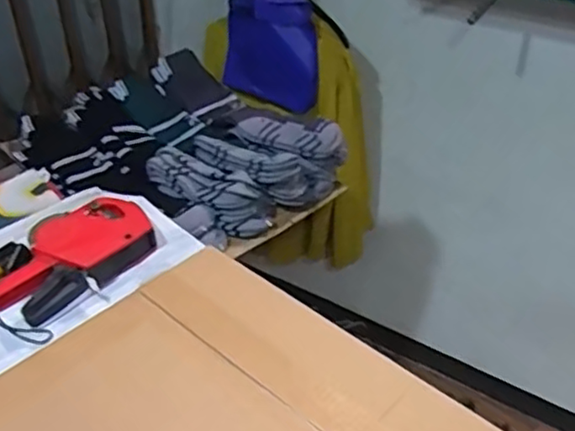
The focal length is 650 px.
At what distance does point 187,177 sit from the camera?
1.170 m

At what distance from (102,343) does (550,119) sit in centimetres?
126.8

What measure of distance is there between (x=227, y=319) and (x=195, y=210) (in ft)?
1.210

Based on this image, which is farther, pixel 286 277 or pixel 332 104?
pixel 286 277

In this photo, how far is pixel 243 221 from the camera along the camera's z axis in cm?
112.9

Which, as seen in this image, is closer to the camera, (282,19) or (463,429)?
(463,429)

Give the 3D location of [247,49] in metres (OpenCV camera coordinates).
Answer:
(-0.098, -0.412, 1.625)

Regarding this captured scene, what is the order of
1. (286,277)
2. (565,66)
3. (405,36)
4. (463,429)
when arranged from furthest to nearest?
1. (286,277)
2. (405,36)
3. (565,66)
4. (463,429)

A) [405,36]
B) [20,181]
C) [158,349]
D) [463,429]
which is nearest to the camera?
[463,429]

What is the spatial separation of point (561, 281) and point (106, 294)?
1.340 m

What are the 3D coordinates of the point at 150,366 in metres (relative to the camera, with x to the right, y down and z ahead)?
(-0.154, 0.169, 0.738)

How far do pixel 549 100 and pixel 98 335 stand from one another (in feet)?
4.095

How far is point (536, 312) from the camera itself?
183.0 centimetres

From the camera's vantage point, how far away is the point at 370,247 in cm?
198.0

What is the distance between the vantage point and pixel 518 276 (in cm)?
183.1

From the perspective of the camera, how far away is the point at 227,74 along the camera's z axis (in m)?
1.691

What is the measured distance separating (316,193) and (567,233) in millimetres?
850

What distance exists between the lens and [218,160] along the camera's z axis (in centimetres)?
119.4

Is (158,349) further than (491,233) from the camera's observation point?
No

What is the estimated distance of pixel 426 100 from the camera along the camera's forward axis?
174.5 centimetres

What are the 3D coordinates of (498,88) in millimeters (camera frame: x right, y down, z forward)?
(532, -321, 1635)

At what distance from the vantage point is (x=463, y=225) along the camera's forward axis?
1.846 metres

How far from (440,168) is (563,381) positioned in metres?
0.691
